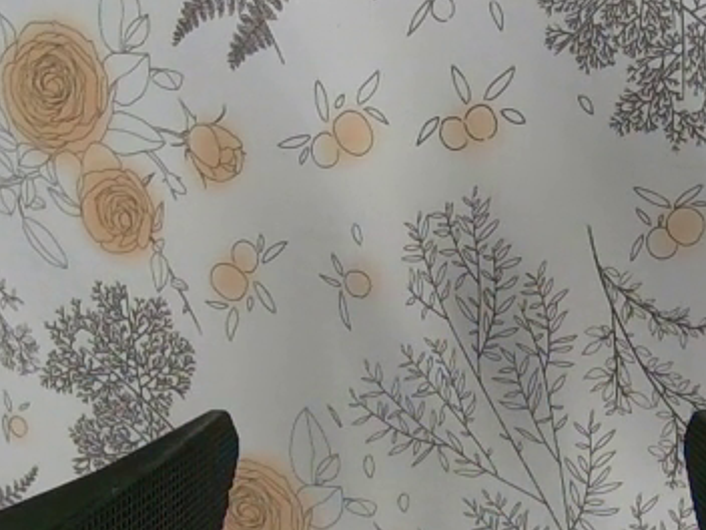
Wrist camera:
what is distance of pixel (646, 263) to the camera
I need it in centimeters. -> 20.3
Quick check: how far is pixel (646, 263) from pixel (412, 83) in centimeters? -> 8.0
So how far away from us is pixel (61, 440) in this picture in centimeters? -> 28.4
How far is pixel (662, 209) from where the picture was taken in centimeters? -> 19.9
